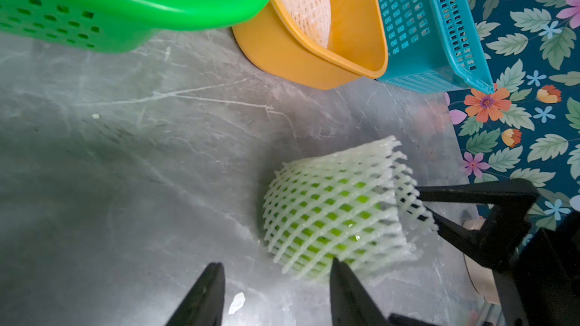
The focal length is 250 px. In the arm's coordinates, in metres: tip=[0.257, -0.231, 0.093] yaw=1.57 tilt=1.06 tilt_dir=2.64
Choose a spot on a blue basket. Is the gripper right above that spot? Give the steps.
Blue basket: at (437, 59)
Where the gripper would land: (194, 265)
Error right in the picture ~ 0.224 m
Error up in the picture ~ 0.198 m
Picture right, in the arm's axes = (cos(yaw), sin(yaw)) = (cos(1.57), sin(1.57)) = (0.001, 1.000)
Picture up, in the arm's axes = (-sin(yaw), cos(yaw)) = (-1.000, 0.001)
Move = error right * picture right + error up * picture up = 0.224 * (0.001, 1.000) + 0.198 * (-1.000, 0.001) = (-0.198, 0.224) m
Target = tip + move = (0.257, -0.231) + (-0.198, 0.224) = (0.059, -0.007) m
Length of the move = sqrt((-0.198)**2 + 0.224**2) = 0.299 m
Lined up (within 0.02 m)? 0.299 >= 0.02, so no
